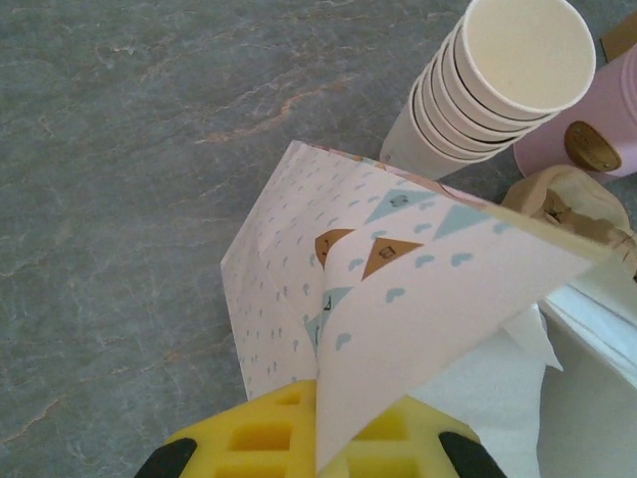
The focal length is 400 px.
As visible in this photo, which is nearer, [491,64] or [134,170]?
[491,64]

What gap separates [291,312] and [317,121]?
0.32m

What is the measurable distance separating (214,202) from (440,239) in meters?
0.33

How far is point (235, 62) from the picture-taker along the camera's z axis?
0.41 meters

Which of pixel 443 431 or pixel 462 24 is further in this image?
pixel 462 24

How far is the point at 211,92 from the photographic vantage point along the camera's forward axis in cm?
40.3

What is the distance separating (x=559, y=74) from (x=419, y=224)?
0.23 meters

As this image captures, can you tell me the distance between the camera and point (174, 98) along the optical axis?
1.292ft

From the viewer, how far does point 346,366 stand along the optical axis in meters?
0.07

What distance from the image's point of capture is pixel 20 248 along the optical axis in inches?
13.43

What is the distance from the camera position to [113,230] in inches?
14.14

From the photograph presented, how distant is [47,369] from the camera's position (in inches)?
12.91

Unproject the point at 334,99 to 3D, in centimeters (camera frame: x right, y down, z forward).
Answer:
(1.7, -14.9, 42.9)

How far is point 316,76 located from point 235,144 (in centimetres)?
11.9

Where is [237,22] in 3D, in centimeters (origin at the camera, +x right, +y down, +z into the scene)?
(-8.6, -22.9, 42.3)

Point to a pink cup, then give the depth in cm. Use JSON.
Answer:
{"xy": [594, 132], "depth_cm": 36.2}

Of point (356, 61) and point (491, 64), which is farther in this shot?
point (356, 61)

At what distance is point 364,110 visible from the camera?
0.43 meters
